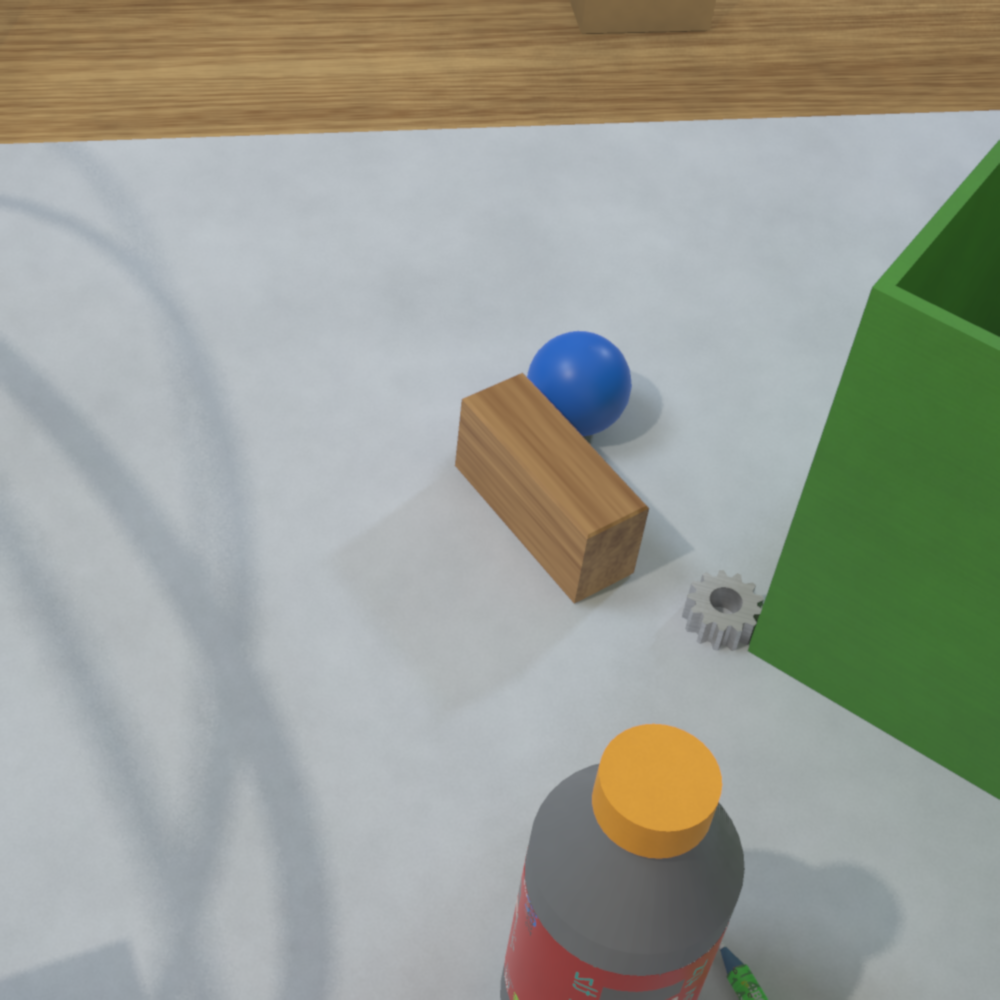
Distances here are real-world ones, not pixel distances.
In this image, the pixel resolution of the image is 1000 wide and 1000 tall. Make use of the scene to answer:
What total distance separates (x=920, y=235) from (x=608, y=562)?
0.551 feet

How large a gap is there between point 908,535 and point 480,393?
6.66 inches

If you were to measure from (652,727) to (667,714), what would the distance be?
6.04 inches

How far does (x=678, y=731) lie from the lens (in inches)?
16.32

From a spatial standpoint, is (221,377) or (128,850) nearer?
(128,850)

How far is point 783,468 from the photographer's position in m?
0.645

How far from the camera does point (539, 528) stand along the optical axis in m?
0.591

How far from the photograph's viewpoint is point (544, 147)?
76.2 centimetres

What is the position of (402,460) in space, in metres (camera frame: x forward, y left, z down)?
(0.630, 0.036, -0.015)

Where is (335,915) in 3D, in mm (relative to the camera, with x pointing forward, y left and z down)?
(508, 50, 125)

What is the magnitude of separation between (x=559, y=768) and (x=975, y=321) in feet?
0.756

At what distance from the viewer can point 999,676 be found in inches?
20.49

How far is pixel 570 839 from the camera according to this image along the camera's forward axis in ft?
1.377

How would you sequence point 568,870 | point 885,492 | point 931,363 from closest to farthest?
1. point 568,870
2. point 931,363
3. point 885,492

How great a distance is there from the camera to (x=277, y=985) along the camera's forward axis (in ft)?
1.613

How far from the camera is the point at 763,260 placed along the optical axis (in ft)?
2.376

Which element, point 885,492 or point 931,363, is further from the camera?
point 885,492
